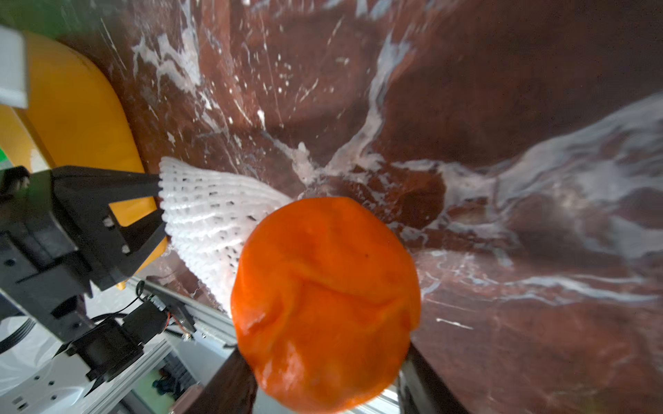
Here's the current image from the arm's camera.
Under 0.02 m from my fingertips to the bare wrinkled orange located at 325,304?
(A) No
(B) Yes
A
